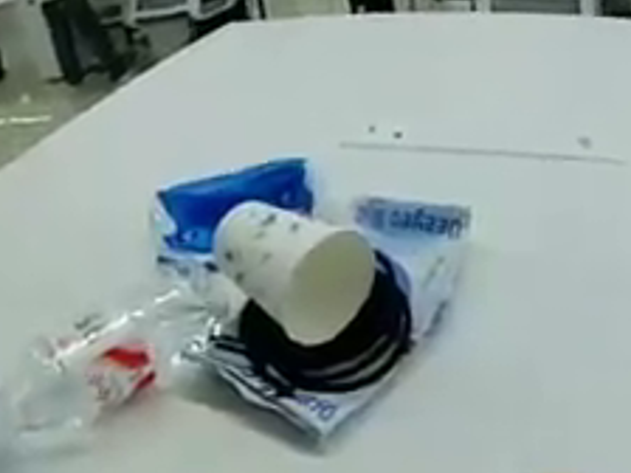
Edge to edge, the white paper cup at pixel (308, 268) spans 58 millimetres.
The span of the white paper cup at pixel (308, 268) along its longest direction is 96 millimetres.
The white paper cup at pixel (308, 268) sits 318 millimetres from the camera.
